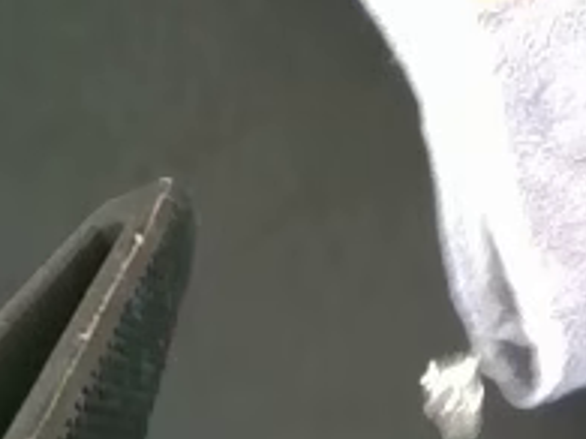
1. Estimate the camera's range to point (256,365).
311 millimeters
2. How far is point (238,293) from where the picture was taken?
309 millimeters
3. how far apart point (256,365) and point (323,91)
88 millimeters
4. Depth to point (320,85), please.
298 millimeters
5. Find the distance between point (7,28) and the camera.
309 millimeters
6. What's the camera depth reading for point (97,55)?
306 millimeters
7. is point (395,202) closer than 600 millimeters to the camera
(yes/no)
yes
